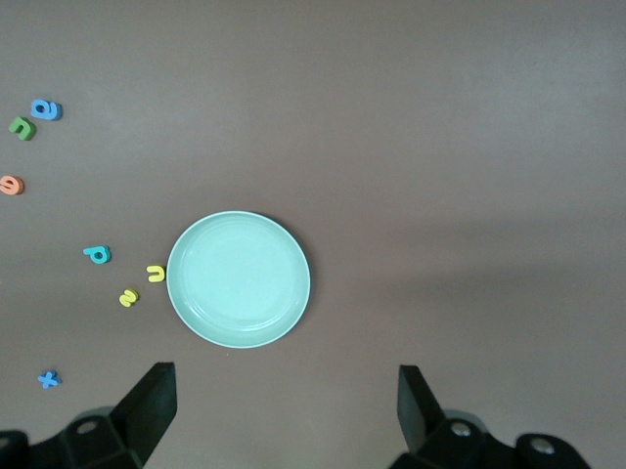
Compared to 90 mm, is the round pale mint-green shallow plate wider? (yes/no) Yes.
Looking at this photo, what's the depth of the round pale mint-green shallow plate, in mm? 538
